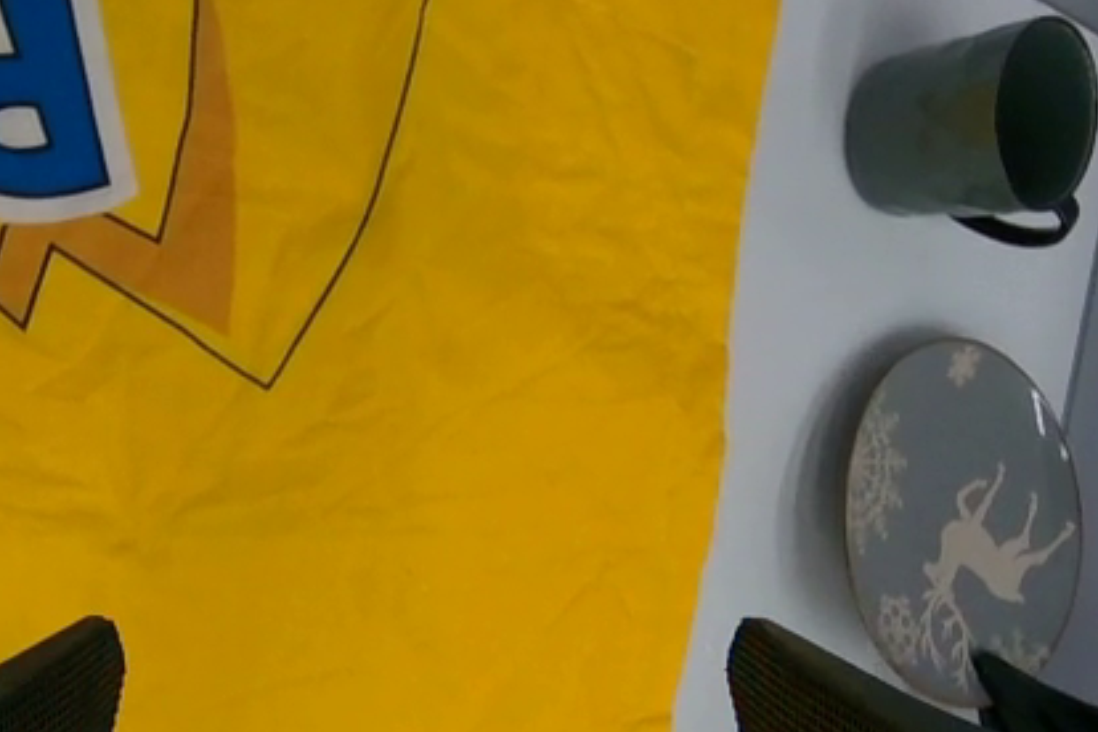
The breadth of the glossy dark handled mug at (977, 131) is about 12.1 cm.
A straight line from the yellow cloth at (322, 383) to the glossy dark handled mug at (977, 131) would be 33.9 cm long.
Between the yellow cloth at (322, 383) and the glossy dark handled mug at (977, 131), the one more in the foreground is the yellow cloth.
